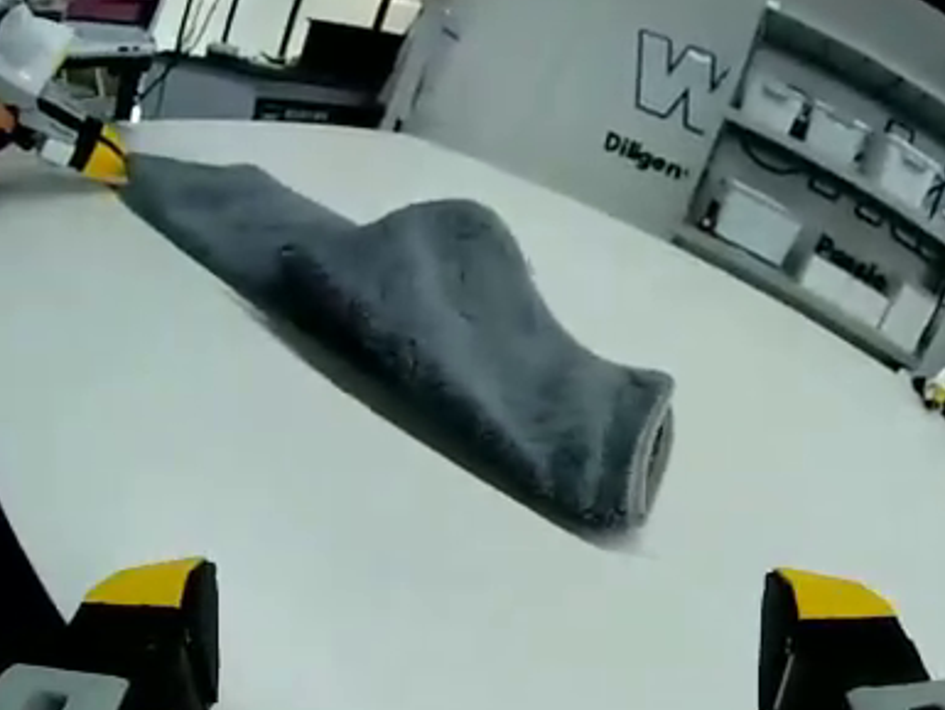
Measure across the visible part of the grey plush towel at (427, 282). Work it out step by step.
Real size ~ 11.4 cm
Opposite edges: (366, 366), (484, 206)
Size in the image = sqrt((484 - 366)**2 + (366 - 206)**2) = 199 px
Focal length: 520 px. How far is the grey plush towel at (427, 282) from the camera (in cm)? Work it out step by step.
Distance from the camera = focal length * real size / size in the image = 520 * 11.4 / 199 = 29.8 cm
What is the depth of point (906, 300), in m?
1.790
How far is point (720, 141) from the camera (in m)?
2.354
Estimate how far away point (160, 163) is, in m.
0.410
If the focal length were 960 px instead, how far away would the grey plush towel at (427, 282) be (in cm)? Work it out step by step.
Distance from the camera = focal length * real size / size in the image = 960 * 11.4 / 199 = 55.0 cm
